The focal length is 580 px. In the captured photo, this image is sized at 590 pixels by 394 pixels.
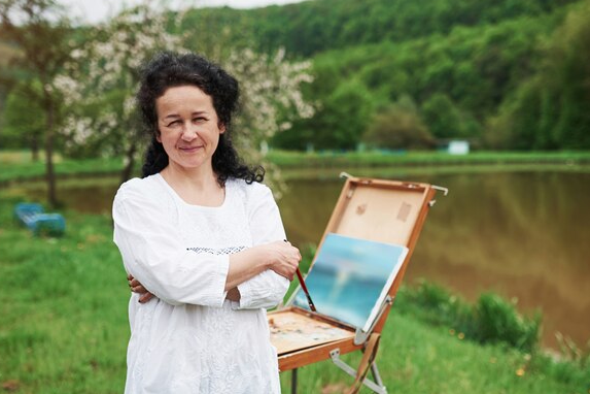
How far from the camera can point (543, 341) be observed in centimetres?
653

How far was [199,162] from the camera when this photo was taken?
6.12 ft

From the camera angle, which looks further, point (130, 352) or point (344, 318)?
point (344, 318)

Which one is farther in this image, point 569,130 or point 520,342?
point 569,130

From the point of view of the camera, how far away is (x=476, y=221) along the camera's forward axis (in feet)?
49.7

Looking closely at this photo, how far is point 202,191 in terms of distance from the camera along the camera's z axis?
6.31 feet

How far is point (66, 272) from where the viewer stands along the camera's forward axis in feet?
21.3

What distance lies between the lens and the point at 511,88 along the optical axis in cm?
7079

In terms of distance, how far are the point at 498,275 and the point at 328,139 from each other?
47260 millimetres

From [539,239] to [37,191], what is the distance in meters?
17.6

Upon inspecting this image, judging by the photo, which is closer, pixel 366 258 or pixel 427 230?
pixel 366 258

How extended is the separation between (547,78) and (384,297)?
5944cm

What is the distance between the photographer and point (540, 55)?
65681mm

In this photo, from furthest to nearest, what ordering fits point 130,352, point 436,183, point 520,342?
point 436,183 > point 520,342 > point 130,352

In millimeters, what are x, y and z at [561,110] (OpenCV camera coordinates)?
(24089, -7765, 52479)

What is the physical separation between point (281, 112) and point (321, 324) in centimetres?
1416

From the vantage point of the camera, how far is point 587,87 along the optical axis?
163 ft

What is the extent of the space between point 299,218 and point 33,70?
25.7ft

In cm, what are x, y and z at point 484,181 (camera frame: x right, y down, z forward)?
(870, -73, 2665)

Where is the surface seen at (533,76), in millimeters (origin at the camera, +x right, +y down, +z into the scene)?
(25662, -12885, 62410)

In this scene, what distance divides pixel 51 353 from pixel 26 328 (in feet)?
2.06

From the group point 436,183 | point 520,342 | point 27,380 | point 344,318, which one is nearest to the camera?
point 344,318

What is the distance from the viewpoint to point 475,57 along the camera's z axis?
77.7 meters
